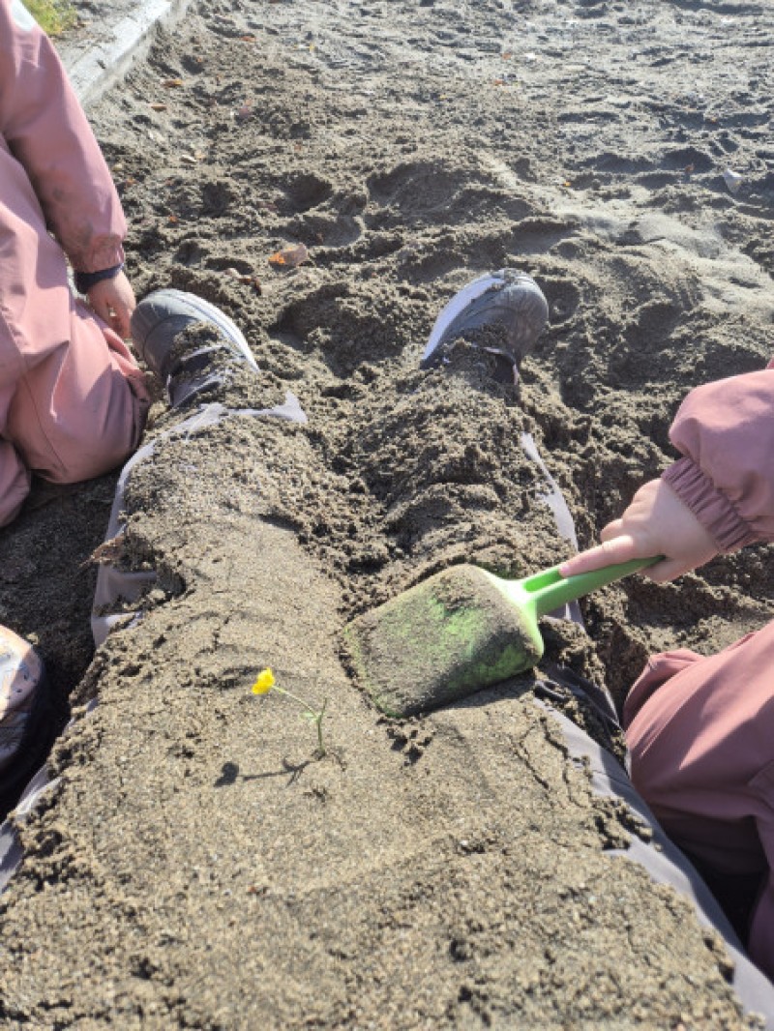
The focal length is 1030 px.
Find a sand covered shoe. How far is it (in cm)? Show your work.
Pixel: (178, 346)
Edges: (137, 307), (256, 371)
Size in the image = √((256 − 137)² + (371 − 307)²) = 135 px
True size ≈ 12.6 cm
Distance = focal length × true size / size in the image = 1030 × 12.6 / 135 = 96.1 cm
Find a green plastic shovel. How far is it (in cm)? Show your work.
Pixel: (461, 632)
Edges: (356, 675), (656, 558)
Size in the image = √((656 − 356)² + (675 − 558)²) = 322 px
True size ≈ 21.7 cm
Distance = focal length × true size / size in the image = 1030 × 21.7 / 322 = 69.4 cm
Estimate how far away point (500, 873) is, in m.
0.556
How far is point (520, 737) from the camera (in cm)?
63.1
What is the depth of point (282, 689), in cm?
64.9
